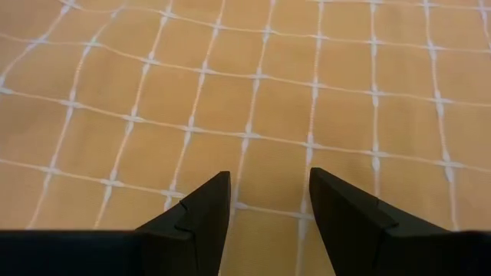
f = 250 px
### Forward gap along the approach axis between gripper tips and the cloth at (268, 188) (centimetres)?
about 1.6 cm

